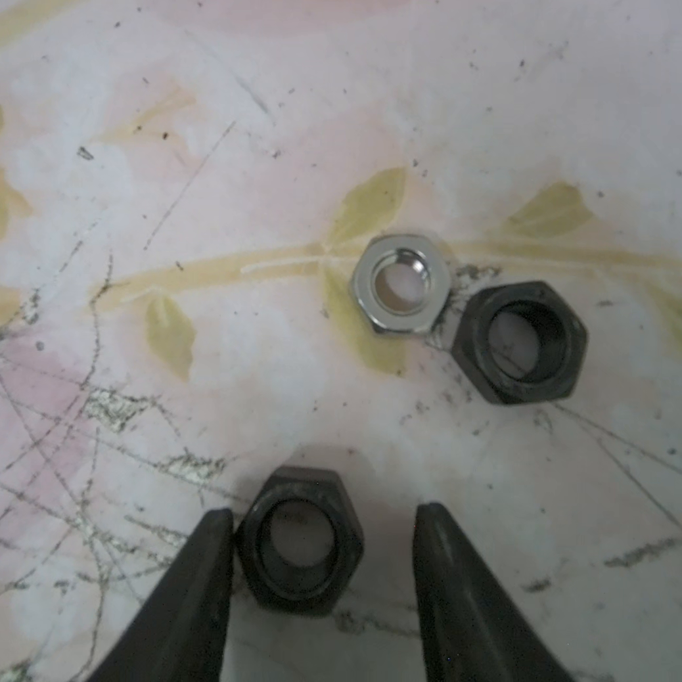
The silver nut @ <401, 313> is approximately 0.9in in width.
The distance separating the matte black hexagonal nut @ <287, 587> and the silver nut @ <401, 313> is roughly 2.2in.
The z-distance from the camera to the matte black hexagonal nut @ <287, 587> is 3.4in.
